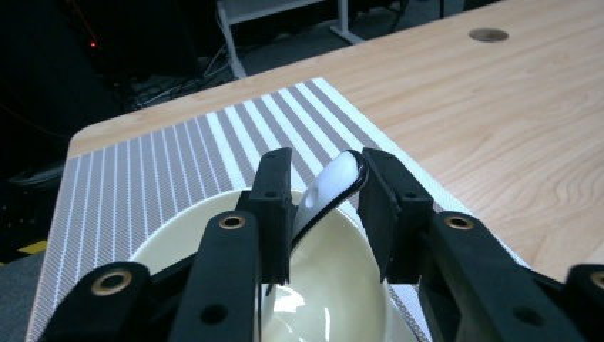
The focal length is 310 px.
Operator: farther from camera: the bowl located at [335, 292] or pixel [583, 167]?
1) pixel [583, 167]
2) the bowl located at [335, 292]
Robot: 1
Operator: farther from camera: pixel [514, 248] or pixel [118, 198]?
1) pixel [514, 248]
2) pixel [118, 198]
Robot: 2
Operator: farther from camera: pixel [279, 39] or pixel [173, 241]?
1) pixel [279, 39]
2) pixel [173, 241]
Robot: 1
Operator: farther from camera: pixel [240, 161] or pixel [231, 70]?
1) pixel [240, 161]
2) pixel [231, 70]
Robot: 2
